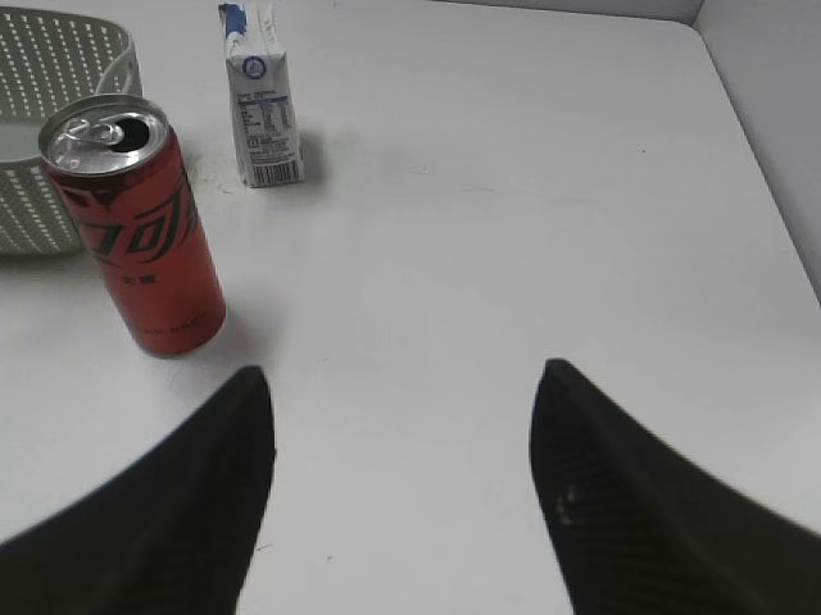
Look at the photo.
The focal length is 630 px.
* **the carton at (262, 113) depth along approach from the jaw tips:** 12.6 in
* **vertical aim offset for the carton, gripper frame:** 0.2 in up
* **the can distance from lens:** 11.3 in
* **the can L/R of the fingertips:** left
